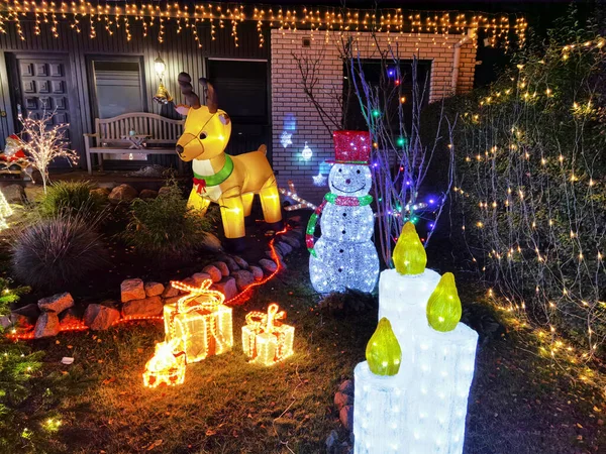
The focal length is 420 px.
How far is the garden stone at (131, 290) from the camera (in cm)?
432.8
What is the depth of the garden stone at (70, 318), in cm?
407.4
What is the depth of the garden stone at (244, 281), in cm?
507.4
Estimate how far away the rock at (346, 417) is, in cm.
295.7
